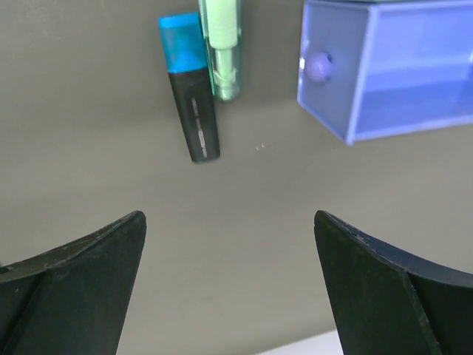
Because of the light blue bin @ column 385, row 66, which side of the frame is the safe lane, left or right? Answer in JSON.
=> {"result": "left"}
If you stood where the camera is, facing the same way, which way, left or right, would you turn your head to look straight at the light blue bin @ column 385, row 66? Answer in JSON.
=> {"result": "right"}
